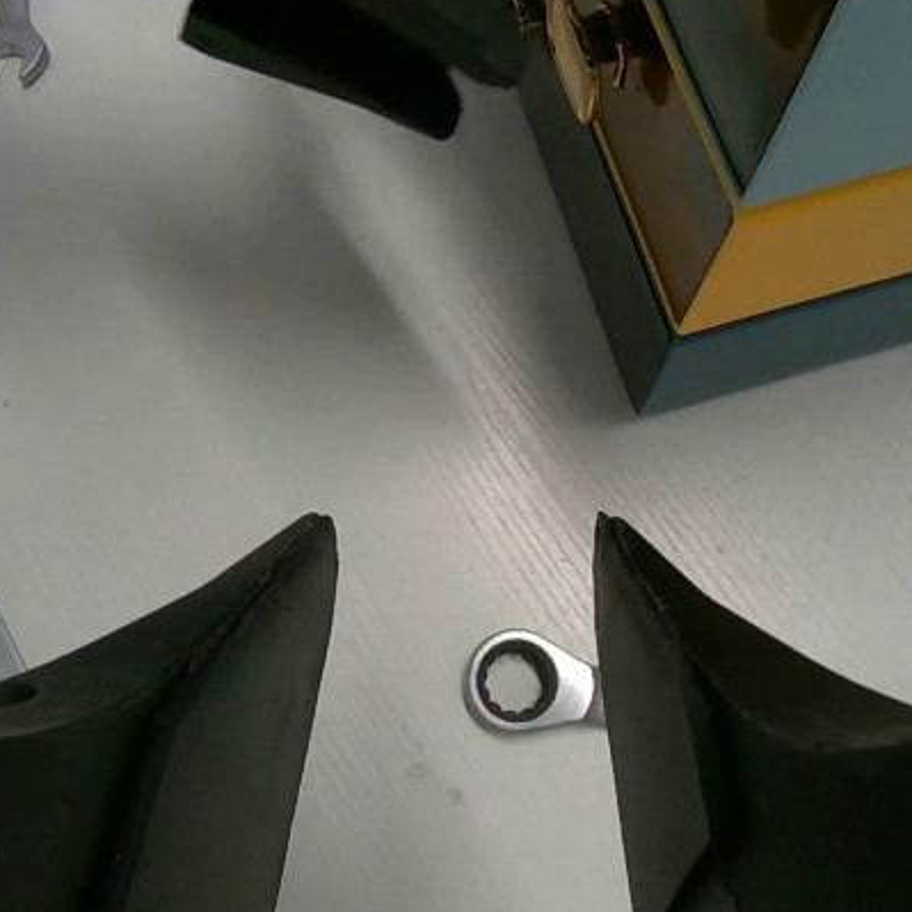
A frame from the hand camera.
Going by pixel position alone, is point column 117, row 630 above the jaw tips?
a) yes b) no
b)
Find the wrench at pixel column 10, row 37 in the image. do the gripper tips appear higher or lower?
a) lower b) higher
a)
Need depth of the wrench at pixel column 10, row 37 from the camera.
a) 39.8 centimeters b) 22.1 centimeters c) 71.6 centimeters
a)
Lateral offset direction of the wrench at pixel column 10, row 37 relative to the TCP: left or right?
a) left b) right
a)
